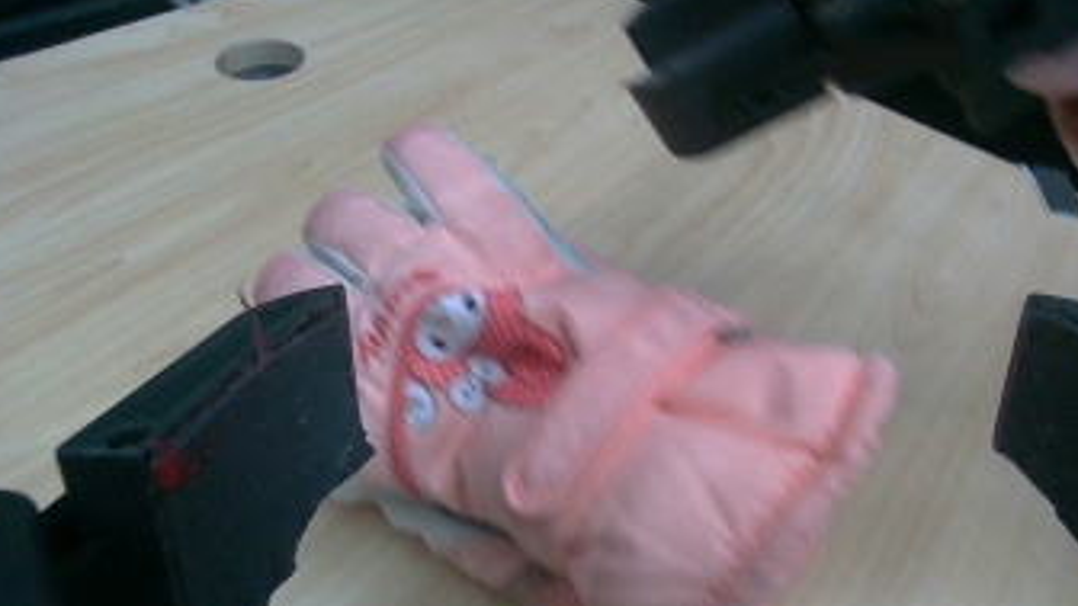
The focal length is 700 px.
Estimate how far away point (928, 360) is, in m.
0.309
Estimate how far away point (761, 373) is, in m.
0.164
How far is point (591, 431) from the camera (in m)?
0.162
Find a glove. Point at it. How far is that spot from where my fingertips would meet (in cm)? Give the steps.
Where the fingertips would meet: pixel (672, 341), depth ≈ 11.4 cm
Glove: pixel (575, 405), depth ≈ 16.6 cm
Forward = object depth - fingertip depth = 16.6 - 11.4 = 5.2 cm
Right of the fingertips ≈ -1.8 cm
Down from the fingertips ≈ 1.9 cm
Distance = √(forward² + right² + down²) = √(5.2² + (-1.8)² + 1.9²) = 5.8 cm
